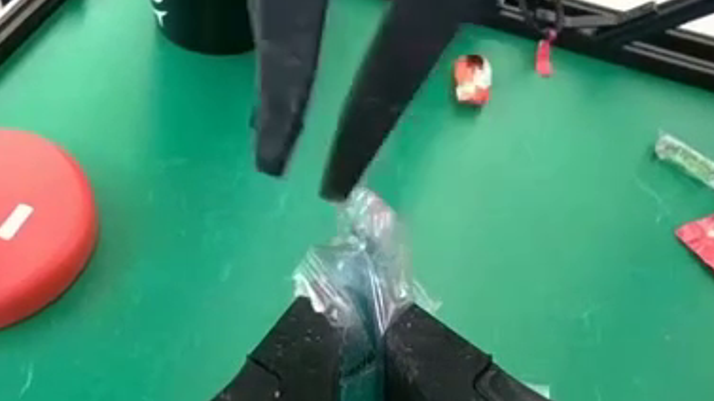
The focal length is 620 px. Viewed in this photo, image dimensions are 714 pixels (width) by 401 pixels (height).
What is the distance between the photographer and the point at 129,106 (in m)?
0.472

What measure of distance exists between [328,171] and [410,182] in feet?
1.298

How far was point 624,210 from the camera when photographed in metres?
0.506

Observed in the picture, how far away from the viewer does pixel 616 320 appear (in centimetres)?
43.6

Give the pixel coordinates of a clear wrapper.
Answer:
(338, 303)

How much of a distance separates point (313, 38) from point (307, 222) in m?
0.356

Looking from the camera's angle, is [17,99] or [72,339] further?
[17,99]

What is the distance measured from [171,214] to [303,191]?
98mm

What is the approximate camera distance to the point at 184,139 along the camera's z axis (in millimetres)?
462

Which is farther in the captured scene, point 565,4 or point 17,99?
point 565,4

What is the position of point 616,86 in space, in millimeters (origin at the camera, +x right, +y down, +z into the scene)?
(248, -110, 616)

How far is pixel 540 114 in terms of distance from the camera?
564 millimetres

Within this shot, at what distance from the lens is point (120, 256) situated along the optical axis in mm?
387

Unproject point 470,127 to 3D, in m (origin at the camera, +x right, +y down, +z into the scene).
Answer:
(0.095, -0.062, 0.534)

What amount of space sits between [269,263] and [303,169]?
0.091 meters

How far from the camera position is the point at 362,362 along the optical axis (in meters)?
0.094

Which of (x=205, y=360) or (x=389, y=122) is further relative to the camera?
(x=205, y=360)

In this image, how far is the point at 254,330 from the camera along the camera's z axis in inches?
14.75
